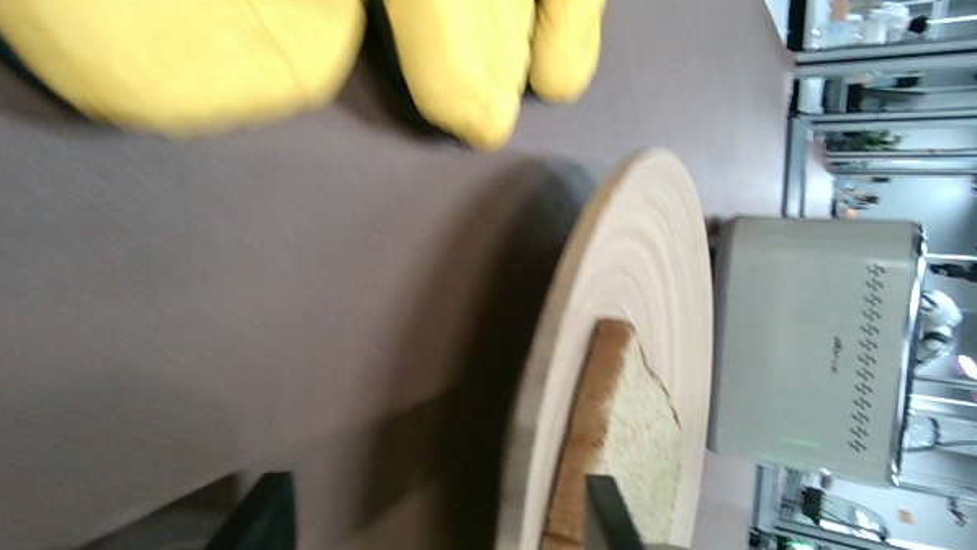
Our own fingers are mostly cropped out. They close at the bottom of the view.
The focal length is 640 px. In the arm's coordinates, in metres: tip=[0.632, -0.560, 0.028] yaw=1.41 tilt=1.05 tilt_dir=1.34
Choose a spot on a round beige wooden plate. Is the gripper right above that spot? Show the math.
Round beige wooden plate: at (634, 264)
Spot straight below the gripper: (347, 496)
Error right in the picture ≈ 0.151 m
Error up in the picture ≈ 0.050 m
Picture right, in the arm's axes = (cos(yaw), sin(yaw)) = (cos(1.41), sin(1.41)) = (0.160, 0.987)
Picture up, in the arm's axes = (-sin(yaw), cos(yaw)) = (-0.987, 0.160)
Move = error right × picture right + error up × picture up = 0.151 × (0.160, 0.987) + 0.050 × (-0.987, 0.160) = (-0.025, 0.157) m
New position = tip + move = (0.632, -0.560) + (-0.025, 0.157) = (0.607, -0.403) m
Length of the move = √((-0.025)² + 0.157²) = 0.159 m
Lined up (within 0.02 m)? 0.159 ≥ 0.02, so no
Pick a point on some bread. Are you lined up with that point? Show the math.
Bread: at (624, 428)
Spot straight below the gripper: (347, 496)
Error right in the picture ≈ 0.109 m
Error up in the picture ≈ -0.010 m, ignoring height (the point only appears above the landing spot because of the viewpoint)
Picture right, in the arm's axes = (cos(yaw), sin(yaw)) = (cos(1.41), sin(1.41)) = (0.160, 0.987)
Picture up, in the arm's axes = (-sin(yaw), cos(yaw)) = (-0.987, 0.160)
Move = error right × picture right + error up × picture up = 0.109 × (0.160, 0.987) + (-0.010) × (-0.987, 0.160) = (0.027, 0.106) m
New position = tip + move = (0.632, -0.560) + (0.027, 0.106) = (0.659, -0.454) m
Length of the move = √(0.027² + 0.106²) = 0.109 m
Lined up (within 0.02 m)? 0.109 ≥ 0.02, so no
